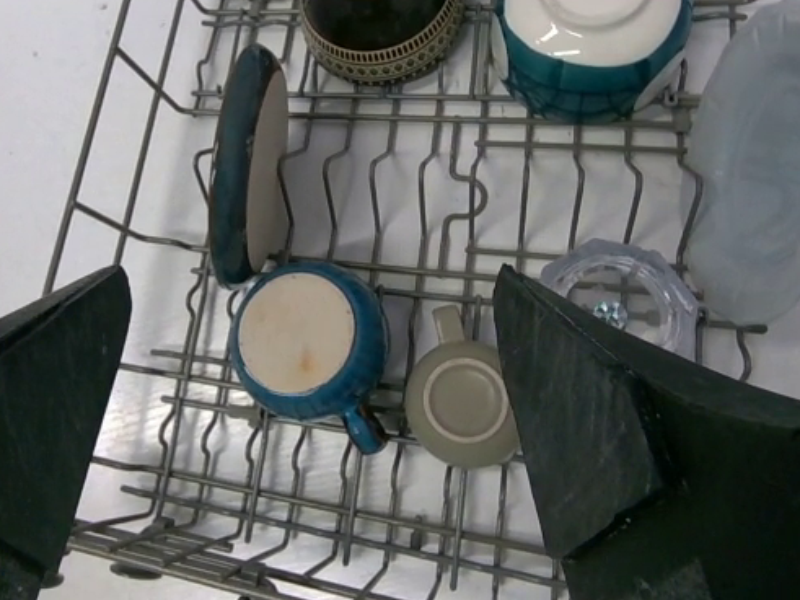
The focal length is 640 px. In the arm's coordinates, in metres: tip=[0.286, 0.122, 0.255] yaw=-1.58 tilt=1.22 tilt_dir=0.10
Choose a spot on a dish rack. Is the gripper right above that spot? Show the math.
Dish rack: pixel (421, 185)
Going straight down, the gripper lands at: (423, 362)
Gap right in the picture ≈ -0.005 m
Gap up in the picture ≈ 0.115 m
Picture right, in the arm's axes = (cos(yaw), sin(yaw)) = (cos(-1.58), sin(-1.58)) = (-0.009, -1.000)
Picture up, in the arm's axes = (-sin(yaw), cos(yaw)) = (1.000, -0.009)
Move = gap right · picture right + gap up · picture up = -0.005 · (-0.009, -1.000) + 0.115 · (1.000, -0.009) = (0.115, 0.004) m
Target = tip + move = (0.286, 0.122) + (0.115, 0.004) = (0.401, 0.126) m
Distance to move = √(0.115² + 0.004²) = 0.115 m
Lined up (within 0.02 m)? 0.115 ≥ 0.02, so no
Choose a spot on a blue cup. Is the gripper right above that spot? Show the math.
Blue cup: pixel (308, 331)
Going straight down, the gripper lands at: (423, 362)
Gap right in the picture ≈ -0.056 m
Gap up in the picture ≈ 0.014 m
Picture right, in the arm's axes = (cos(yaw), sin(yaw)) = (cos(-1.58), sin(-1.58)) = (-0.009, -1.000)
Picture up, in the arm's axes = (-sin(yaw), cos(yaw)) = (1.000, -0.009)
Move = gap right · picture right + gap up · picture up = -0.056 · (-0.009, -1.000) + 0.014 · (1.000, -0.009) = (0.015, 0.056) m
Target = tip + move = (0.286, 0.122) + (0.015, 0.056) = (0.301, 0.178) m
Distance to move = √(0.015² + 0.056²) = 0.058 m
Lined up (within 0.02 m)? 0.058 ≥ 0.02, so no
